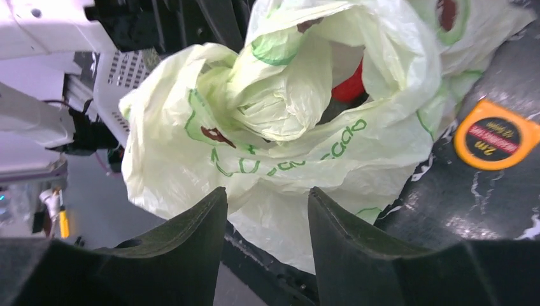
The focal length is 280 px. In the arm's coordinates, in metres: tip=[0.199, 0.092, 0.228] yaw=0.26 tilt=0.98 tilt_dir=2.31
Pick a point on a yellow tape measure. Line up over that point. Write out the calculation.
Yellow tape measure: pixel (497, 137)
Where the gripper would land: (289, 185)
Offset right in the image ≈ 0.118 m
Offset up in the image ≈ 0.031 m
Image right, in the arm's axes = (cos(yaw), sin(yaw)) = (cos(0.26), sin(0.26)) = (0.966, 0.257)
Image up, in the arm's axes = (-sin(yaw), cos(yaw)) = (-0.257, 0.966)
Move = offset right × image right + offset up × image up = 0.118 × (0.966, 0.257) + 0.031 × (-0.257, 0.966) = (0.106, 0.060) m
Target = tip + move = (0.199, 0.092) + (0.106, 0.060) = (0.305, 0.152) m
Distance to move = √(0.106² + 0.060²) = 0.122 m
Lined up before the move (within 0.02 m)? 0.122 ≥ 0.02, so no
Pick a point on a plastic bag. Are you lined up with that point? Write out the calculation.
Plastic bag: pixel (220, 99)
Where the gripper would land: (289, 185)
Offset right in the image ≈ -0.021 m
Offset up in the image ≈ 0.050 m
Image right, in the arm's axes = (cos(yaw), sin(yaw)) = (cos(0.26), sin(0.26)) = (0.966, 0.257)
Image up, in the arm's axes = (-sin(yaw), cos(yaw)) = (-0.257, 0.966)
Move = offset right × image right + offset up × image up = -0.021 × (0.966, 0.257) + 0.050 × (-0.257, 0.966) = (-0.033, 0.043) m
Target = tip + move = (0.199, 0.092) + (-0.033, 0.043) = (0.166, 0.135) m
Distance to move = √((-0.033)² + 0.043²) = 0.054 m
Lined up (within 0.02 m)? 0.054 ≥ 0.02, so no
